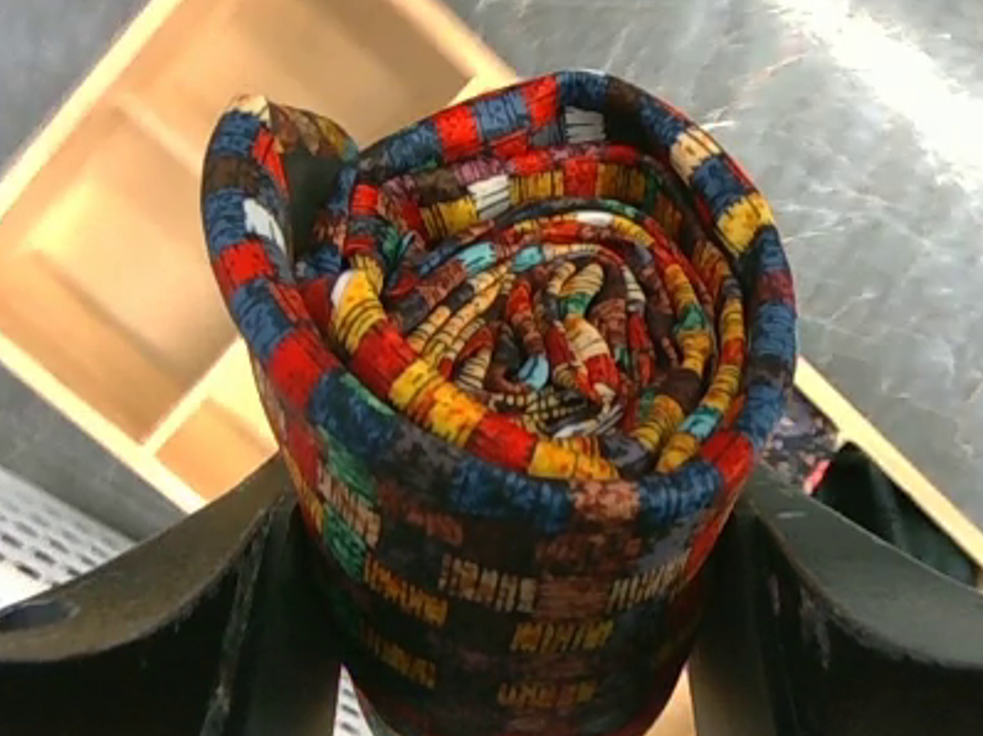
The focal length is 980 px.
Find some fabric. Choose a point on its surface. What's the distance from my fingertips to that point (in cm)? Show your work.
Where the fingertips would meet: at (519, 429), depth ≈ 14.9 cm
Fabric: at (512, 314), depth ≈ 11.2 cm
Forward = object depth - fingertip depth = 11.2 - 14.9 = -3.7 cm
Right of the fingertips ≈ 0.0 cm
Down from the fingertips ≈ -1.8 cm
Straight-line distance = √(forward² + right² + down²) = √((-3.7)² + 0.0² + (-1.8)²) = 4.1 cm
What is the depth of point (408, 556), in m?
0.087
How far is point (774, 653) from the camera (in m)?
0.083
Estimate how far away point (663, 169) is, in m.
0.116
